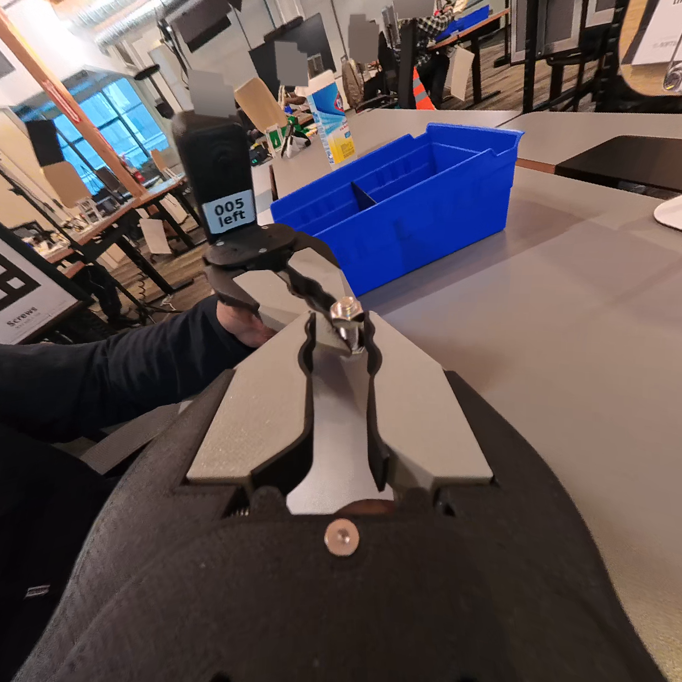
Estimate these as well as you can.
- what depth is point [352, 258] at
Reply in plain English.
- Measured from the camera, point [352, 258] is 33.1 cm away.
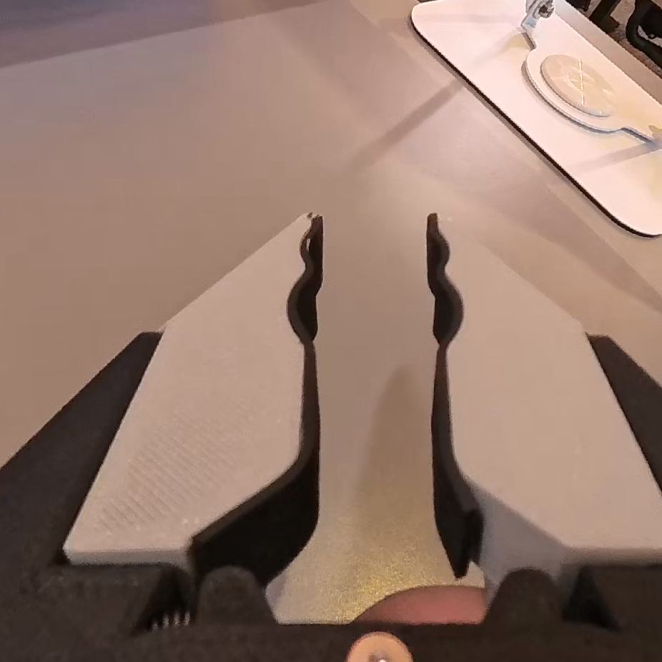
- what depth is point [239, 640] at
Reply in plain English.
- Measured from the camera, point [239, 640] is 5.6 cm away.
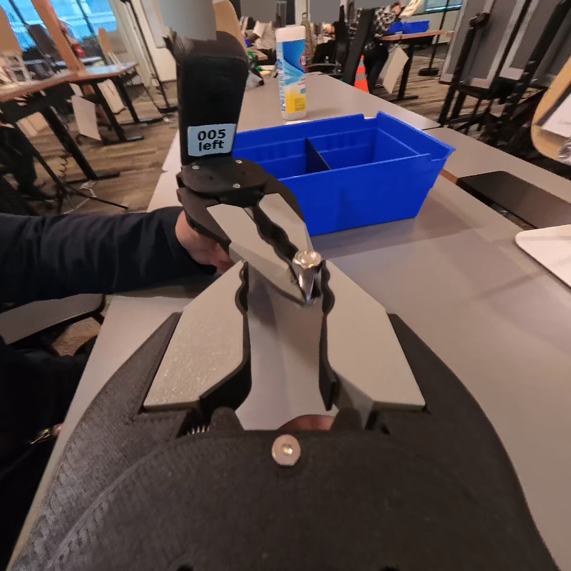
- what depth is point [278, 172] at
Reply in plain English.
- Measured from the camera, point [278, 172] is 47.4 cm away.
